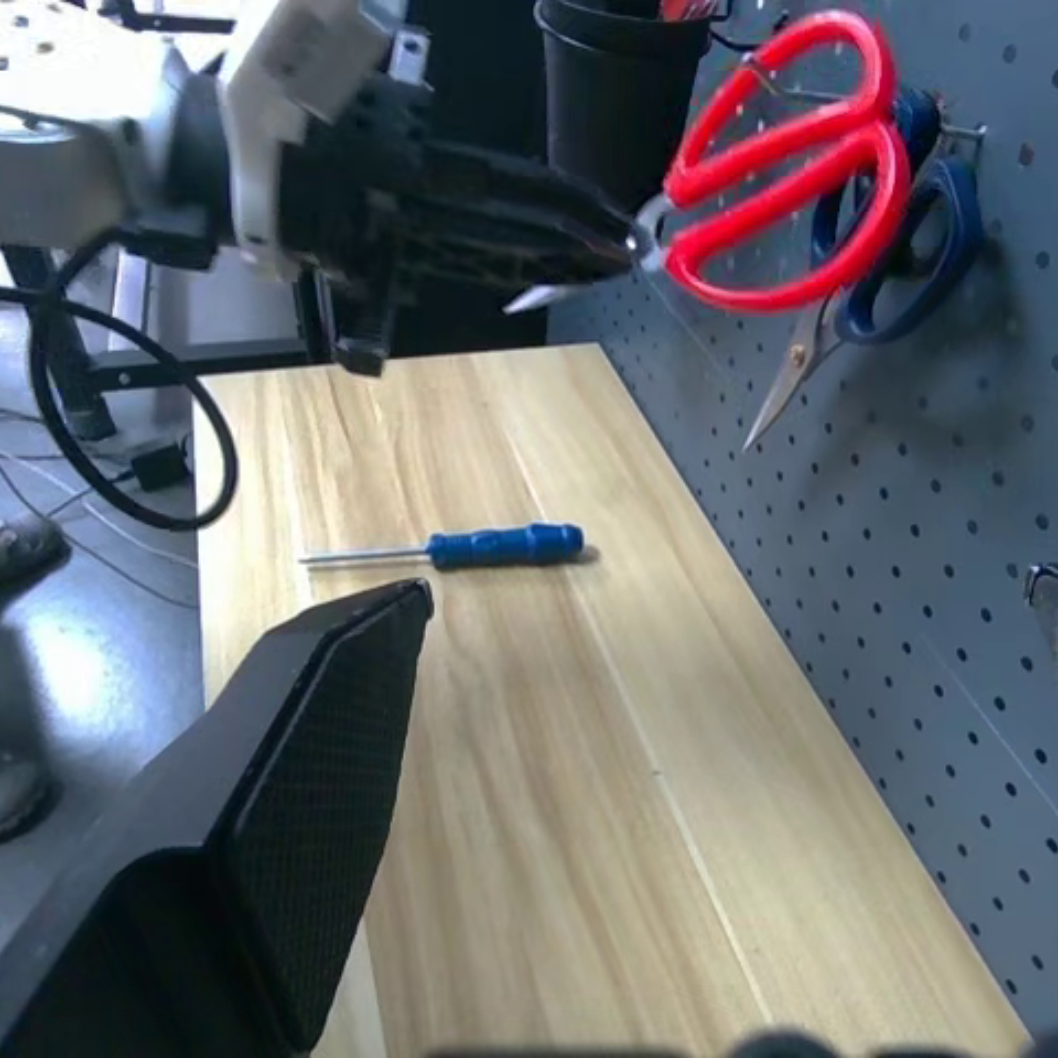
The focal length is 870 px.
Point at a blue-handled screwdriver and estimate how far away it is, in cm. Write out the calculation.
Location: (534, 545)
Edges: (313, 554), (582, 541)
Apparent size = √((582 − 313)² + (554 − 541)²) = 269 px
Actual size ≈ 14.9 cm
Distance from the camera = focal length × actual size ÷ apparent size = 870 × 14.9 ÷ 269 = 48.2 cm
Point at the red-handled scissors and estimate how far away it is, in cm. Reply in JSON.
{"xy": [847, 137], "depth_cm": 24.4}
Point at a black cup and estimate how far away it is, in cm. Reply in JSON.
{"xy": [622, 76], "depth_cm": 37.9}
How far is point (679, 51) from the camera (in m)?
0.38
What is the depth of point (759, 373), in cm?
45.9
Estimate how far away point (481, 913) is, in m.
0.35
